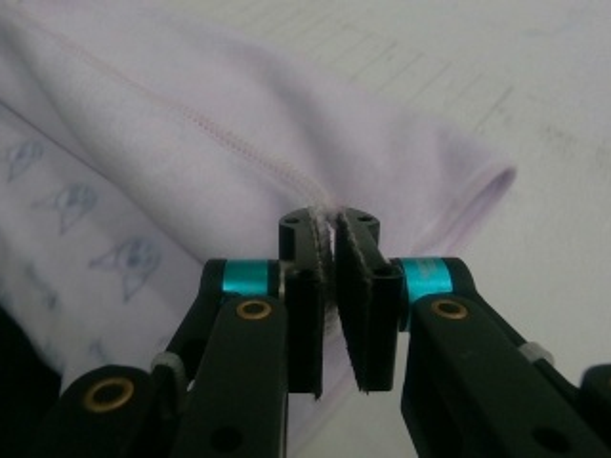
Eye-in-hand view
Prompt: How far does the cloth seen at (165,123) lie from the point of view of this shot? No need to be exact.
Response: 17 cm.

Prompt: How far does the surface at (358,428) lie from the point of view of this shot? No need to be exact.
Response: 14 cm.

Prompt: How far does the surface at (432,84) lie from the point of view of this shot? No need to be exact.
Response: 25 cm.

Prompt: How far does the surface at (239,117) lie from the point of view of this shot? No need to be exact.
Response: 19 cm.

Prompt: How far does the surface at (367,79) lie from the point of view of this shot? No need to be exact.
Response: 25 cm.

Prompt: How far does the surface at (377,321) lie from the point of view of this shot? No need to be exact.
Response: 8 cm.

